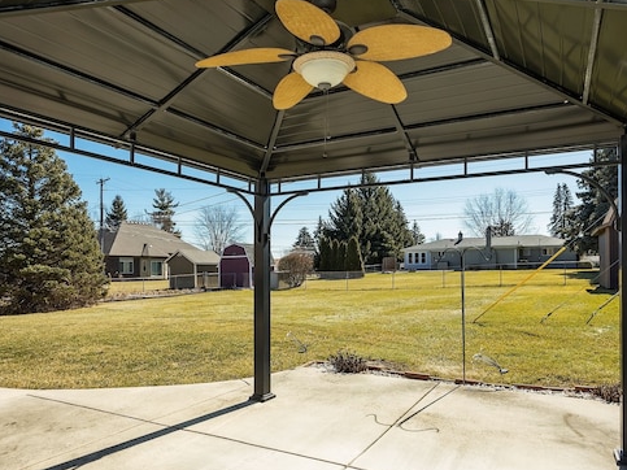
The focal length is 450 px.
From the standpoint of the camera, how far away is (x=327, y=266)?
28.9 meters

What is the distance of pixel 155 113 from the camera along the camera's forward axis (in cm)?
361

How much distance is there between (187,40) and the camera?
2876 mm

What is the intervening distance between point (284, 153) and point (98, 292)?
13915mm

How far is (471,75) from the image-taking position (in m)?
3.21

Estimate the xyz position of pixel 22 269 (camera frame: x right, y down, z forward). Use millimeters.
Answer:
(-9127, 1085, 14357)

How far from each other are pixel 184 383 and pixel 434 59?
15.8ft

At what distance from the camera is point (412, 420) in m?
4.14

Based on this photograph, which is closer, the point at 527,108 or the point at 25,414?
the point at 527,108

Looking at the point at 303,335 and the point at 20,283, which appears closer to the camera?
the point at 303,335

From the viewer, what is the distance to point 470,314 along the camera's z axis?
10891 millimetres

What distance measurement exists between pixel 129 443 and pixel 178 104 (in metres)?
2.84

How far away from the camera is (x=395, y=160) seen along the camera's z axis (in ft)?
14.8

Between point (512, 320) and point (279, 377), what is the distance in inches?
253

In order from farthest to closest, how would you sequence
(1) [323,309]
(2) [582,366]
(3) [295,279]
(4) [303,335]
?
(3) [295,279] > (1) [323,309] > (4) [303,335] > (2) [582,366]

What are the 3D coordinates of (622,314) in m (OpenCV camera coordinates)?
(2.30, 0.59, 3.22)

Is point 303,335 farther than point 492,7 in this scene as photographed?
Yes

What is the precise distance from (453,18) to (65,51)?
2308mm

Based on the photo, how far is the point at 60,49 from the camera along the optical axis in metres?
2.71

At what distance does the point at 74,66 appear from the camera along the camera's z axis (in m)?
2.90

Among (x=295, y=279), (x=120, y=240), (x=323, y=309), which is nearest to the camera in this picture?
(x=323, y=309)

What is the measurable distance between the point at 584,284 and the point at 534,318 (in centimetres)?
876

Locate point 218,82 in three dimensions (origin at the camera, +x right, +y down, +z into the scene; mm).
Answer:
(-728, -1178, 3475)
